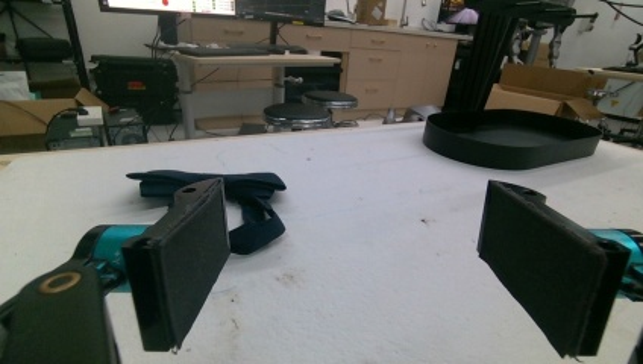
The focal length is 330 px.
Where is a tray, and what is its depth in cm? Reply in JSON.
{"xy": [469, 140], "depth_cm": 38.8}
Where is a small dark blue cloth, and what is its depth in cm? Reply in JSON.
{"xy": [250, 187], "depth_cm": 26.5}
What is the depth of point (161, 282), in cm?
6.6
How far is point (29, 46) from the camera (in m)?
2.169
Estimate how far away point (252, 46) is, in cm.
178.5
